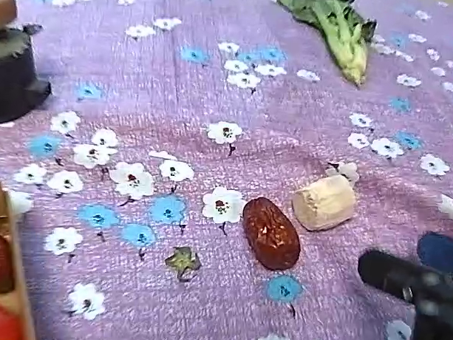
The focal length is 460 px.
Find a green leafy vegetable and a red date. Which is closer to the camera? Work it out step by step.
Green leafy vegetable: pixel (338, 31), depth ≈ 40.3 cm
Red date: pixel (271, 234), depth ≈ 23.7 cm
Comparison: 23.7 < 40.3
Closer: red date
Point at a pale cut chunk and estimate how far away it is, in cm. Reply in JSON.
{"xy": [323, 202], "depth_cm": 25.0}
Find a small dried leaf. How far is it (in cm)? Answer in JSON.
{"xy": [184, 262], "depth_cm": 24.7}
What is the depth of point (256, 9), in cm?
46.0
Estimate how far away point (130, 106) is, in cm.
32.7
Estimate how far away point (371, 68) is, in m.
0.399
